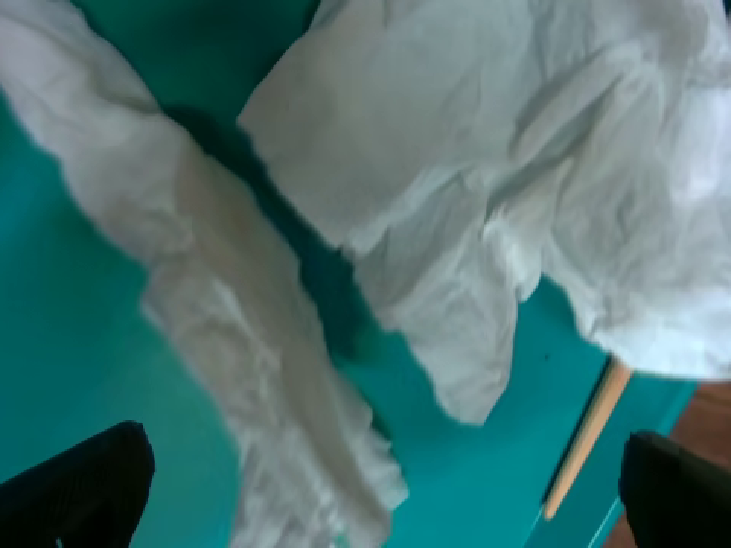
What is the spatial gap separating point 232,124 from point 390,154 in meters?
0.039

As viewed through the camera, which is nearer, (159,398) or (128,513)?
(128,513)

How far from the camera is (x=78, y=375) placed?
0.444 feet

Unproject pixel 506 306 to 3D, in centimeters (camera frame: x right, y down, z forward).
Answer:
(3.3, 0.8, 11.5)

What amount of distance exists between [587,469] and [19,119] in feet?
0.617

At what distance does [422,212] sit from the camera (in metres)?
0.111

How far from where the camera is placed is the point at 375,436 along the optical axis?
149 millimetres

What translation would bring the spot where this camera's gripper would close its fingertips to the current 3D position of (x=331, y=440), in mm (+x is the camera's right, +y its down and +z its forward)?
(-11, 1, 9)

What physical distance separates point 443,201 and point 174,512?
5.09 inches

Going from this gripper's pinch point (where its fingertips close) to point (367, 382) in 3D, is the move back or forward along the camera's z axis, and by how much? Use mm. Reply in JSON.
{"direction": "forward", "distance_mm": 51}

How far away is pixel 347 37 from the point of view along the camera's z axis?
0.318ft

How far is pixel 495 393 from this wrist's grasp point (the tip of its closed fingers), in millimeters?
42

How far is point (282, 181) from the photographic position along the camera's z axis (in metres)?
0.108

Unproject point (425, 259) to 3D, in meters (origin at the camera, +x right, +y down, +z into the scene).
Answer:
(0.014, -0.003, 0.111)

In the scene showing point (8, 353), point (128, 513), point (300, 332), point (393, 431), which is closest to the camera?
point (128, 513)

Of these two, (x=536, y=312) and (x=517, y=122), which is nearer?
(x=517, y=122)

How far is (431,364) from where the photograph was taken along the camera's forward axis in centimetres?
12.3

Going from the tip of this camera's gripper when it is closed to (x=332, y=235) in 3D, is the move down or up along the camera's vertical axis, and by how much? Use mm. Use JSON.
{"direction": "up", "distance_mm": 42}

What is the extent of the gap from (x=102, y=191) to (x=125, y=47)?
1.21 inches

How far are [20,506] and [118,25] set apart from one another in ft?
0.298

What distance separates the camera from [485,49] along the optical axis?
0.095 meters

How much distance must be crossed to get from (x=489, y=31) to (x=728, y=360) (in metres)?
0.104

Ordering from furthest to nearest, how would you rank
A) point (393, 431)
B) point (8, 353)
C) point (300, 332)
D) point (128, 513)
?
point (393, 431) → point (8, 353) → point (300, 332) → point (128, 513)

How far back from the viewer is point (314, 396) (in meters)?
0.105

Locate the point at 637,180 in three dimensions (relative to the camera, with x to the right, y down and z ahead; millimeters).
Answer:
(57, -20, 101)

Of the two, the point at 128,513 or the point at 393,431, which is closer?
the point at 128,513

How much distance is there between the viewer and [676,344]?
4.69 inches
